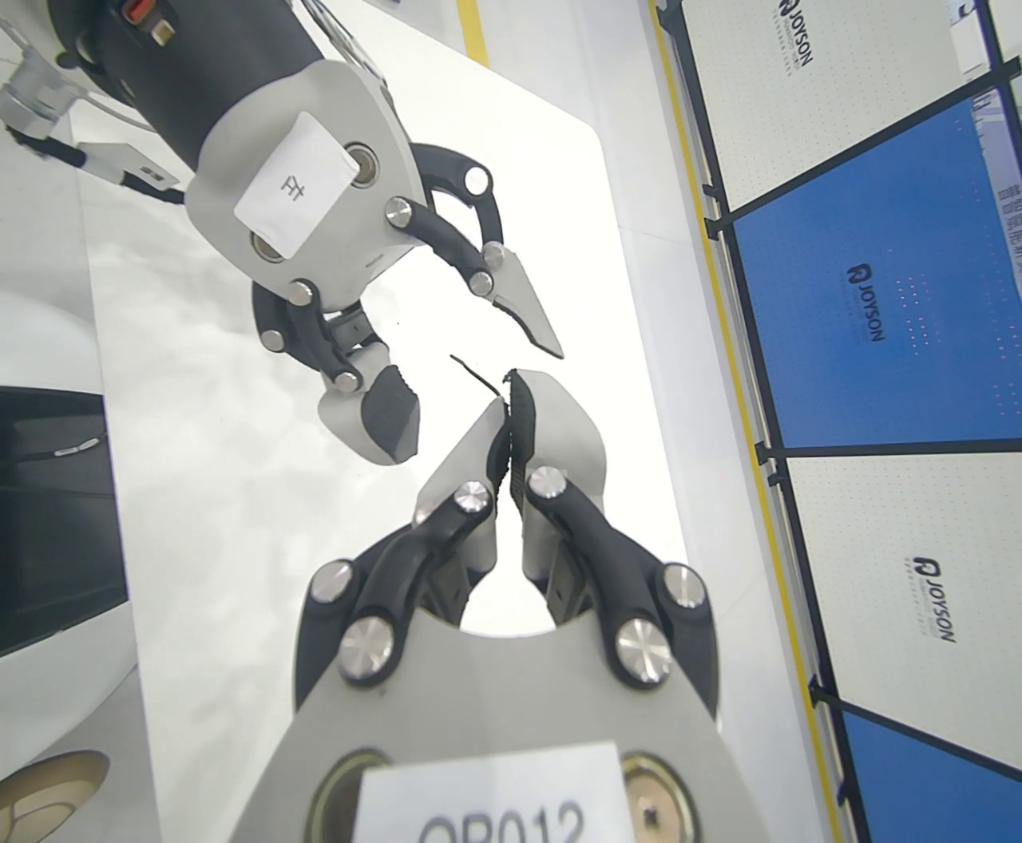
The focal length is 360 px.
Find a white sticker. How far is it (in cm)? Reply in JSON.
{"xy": [306, 174], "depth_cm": 10.8}
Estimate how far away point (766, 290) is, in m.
1.976
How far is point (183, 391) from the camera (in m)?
0.238
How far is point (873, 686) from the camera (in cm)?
176.7
